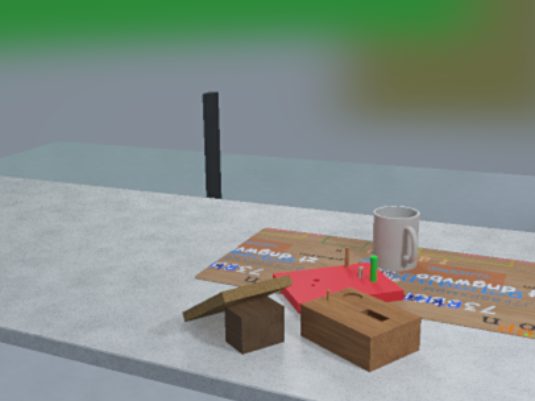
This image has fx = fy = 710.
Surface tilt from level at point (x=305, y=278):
0°
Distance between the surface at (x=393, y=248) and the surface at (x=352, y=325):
0.332 m
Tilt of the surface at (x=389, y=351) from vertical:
0°
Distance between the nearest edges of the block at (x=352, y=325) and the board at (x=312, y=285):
0.031 m
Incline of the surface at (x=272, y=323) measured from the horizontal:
90°
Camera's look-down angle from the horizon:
16°
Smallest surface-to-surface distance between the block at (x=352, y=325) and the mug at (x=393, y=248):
0.196 m
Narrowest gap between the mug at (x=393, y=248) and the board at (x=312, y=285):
0.026 m
